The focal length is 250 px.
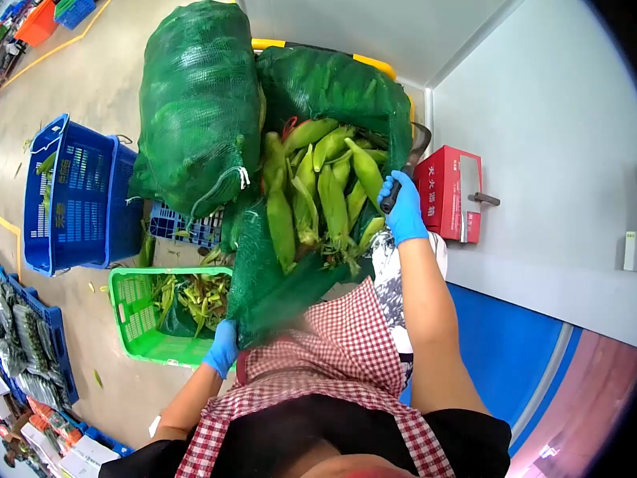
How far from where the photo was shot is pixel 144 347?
0.932 m

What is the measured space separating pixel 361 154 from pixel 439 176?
347 millimetres

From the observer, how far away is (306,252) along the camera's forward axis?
2.430ft

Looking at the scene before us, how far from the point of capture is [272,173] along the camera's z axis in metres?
0.699

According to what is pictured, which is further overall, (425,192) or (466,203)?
(425,192)

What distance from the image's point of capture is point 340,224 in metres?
0.707

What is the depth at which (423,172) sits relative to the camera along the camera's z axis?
100.6 centimetres

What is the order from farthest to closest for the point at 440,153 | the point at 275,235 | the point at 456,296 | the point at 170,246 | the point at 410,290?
the point at 170,246 → the point at 440,153 → the point at 456,296 → the point at 275,235 → the point at 410,290

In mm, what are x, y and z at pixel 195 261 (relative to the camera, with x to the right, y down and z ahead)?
(-655, 123, 1194)

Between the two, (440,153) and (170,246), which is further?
(170,246)

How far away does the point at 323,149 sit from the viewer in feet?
2.473

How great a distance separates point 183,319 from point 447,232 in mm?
1261

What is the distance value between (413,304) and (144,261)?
136.7 centimetres

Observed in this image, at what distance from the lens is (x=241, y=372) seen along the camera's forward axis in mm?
478

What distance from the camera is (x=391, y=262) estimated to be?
0.471 metres

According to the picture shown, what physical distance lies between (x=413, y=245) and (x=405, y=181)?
121 millimetres

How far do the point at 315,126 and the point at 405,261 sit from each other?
564 mm

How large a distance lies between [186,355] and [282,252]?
2.764 ft

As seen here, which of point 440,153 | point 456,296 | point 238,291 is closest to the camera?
point 238,291

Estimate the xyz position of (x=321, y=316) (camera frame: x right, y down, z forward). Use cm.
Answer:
(1.0, 17.4, 53.4)

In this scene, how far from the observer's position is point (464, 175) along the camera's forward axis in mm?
791

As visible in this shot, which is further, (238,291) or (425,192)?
(425,192)

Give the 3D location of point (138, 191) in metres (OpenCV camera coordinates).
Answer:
(-0.811, -0.219, 0.881)
